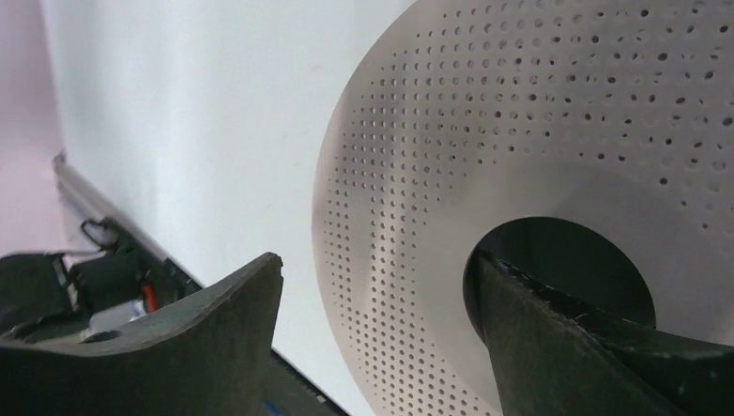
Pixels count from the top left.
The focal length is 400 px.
Give me the range from the camera to the spot at pixel column 109, row 35. Reply in plain English.
=> The camera depth at the spot at pixel column 109, row 35 is 42.4 centimeters.
Distance from the spot at pixel column 487, row 185 to the spot at pixel column 125, row 217? Reply in plain English.
=> Taking depth into account, the spot at pixel column 125, row 217 and the spot at pixel column 487, row 185 are 51.8 centimeters apart.
Find which of the spot at pixel column 125, row 217 and the spot at pixel column 242, row 286 lies farther from the camera. Reply in plain English.
=> Between the spot at pixel column 125, row 217 and the spot at pixel column 242, row 286, the object deeper in the scene is the spot at pixel column 125, row 217.
what is distance of the spot at pixel column 695, row 322 to the camera
Reply in plain English.
=> The estimated depth of the spot at pixel column 695, row 322 from the camera is 9.4 centimeters.
So how much further back is the spot at pixel column 278, row 325 than the spot at pixel column 487, row 185, then? Reply in plain English.
=> Measured from the camera, the spot at pixel column 278, row 325 sits behind the spot at pixel column 487, row 185 by 21.3 centimeters.
